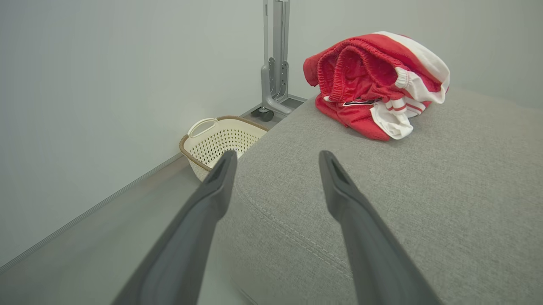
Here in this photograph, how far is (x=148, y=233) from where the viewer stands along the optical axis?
52.9 centimetres

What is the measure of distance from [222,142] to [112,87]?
38.6 centimetres

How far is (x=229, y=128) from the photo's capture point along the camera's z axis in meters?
0.769

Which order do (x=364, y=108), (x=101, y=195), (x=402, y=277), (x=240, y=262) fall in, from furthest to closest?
1. (x=101, y=195)
2. (x=364, y=108)
3. (x=240, y=262)
4. (x=402, y=277)

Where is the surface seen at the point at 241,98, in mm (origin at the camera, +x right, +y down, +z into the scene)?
(-127, -188, 852)

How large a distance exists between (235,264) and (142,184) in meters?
0.543

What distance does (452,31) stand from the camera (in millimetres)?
594

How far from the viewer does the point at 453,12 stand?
0.571m

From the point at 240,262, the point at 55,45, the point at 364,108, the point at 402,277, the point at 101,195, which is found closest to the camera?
the point at 402,277

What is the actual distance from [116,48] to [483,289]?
67.7 centimetres

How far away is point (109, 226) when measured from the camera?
539 mm

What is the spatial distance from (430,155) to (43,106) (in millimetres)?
661

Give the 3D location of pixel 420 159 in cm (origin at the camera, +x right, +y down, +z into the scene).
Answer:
(18.0, 2.0, 24.8)

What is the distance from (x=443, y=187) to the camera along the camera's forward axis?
8.57 inches

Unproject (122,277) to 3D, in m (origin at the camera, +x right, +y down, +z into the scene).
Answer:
(-0.337, 0.301, 0.443)

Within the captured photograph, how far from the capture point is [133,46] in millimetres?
468

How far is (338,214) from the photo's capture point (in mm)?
81

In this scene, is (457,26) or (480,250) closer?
(480,250)

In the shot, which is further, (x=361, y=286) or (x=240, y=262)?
(x=240, y=262)

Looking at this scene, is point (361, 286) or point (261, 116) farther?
point (261, 116)

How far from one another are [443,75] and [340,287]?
0.894ft

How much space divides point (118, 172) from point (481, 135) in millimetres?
765

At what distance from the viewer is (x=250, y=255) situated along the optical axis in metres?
0.238
